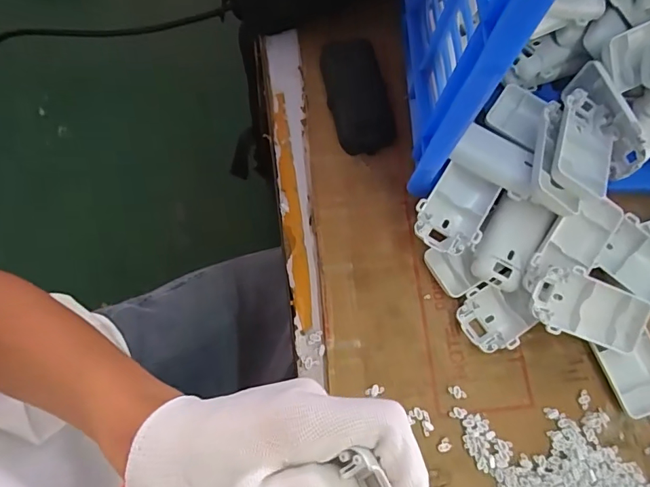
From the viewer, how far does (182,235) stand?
3.594 ft

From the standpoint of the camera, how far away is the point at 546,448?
34.9 cm

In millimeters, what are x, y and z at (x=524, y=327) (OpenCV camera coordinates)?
(157, 66, 364)

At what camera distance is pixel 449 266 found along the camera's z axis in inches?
15.00

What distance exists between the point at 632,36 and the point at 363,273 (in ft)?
0.93

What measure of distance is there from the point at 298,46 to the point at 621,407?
1.371 ft

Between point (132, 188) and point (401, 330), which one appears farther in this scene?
point (132, 188)

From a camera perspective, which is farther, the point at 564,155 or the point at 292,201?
the point at 292,201

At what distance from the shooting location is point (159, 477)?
0.645 feet

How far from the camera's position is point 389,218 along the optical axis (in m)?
0.41

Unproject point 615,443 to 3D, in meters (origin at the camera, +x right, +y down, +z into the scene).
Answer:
(0.222, 0.153, 0.353)

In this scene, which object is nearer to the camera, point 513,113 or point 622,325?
point 622,325

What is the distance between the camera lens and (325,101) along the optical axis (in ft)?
1.41

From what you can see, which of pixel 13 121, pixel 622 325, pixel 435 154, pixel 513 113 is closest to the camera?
pixel 435 154

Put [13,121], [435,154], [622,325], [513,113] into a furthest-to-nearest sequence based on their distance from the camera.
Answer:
[13,121]
[513,113]
[622,325]
[435,154]

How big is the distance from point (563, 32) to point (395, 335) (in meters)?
0.29

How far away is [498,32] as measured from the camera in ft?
0.72

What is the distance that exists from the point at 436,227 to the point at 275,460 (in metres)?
0.24

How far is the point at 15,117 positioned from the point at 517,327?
0.98 meters

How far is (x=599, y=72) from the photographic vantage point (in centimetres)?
37.0

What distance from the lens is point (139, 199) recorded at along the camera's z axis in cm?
104.2

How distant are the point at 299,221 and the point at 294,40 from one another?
18.3 cm

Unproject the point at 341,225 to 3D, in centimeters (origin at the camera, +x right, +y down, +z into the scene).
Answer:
(1.4, -1.6, 39.9)
